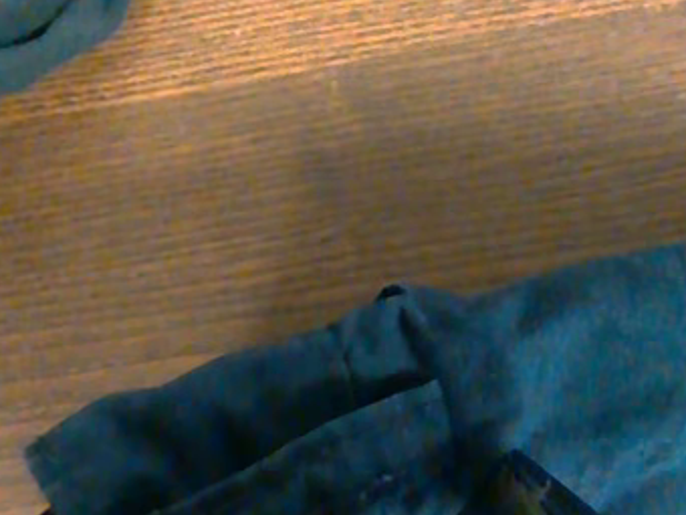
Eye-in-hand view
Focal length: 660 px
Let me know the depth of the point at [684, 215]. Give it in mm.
167

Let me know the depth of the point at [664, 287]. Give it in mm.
150

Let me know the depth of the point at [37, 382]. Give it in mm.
159

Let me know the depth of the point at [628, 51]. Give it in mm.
176

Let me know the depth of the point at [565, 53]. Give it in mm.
176

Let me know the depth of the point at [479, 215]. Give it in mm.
168

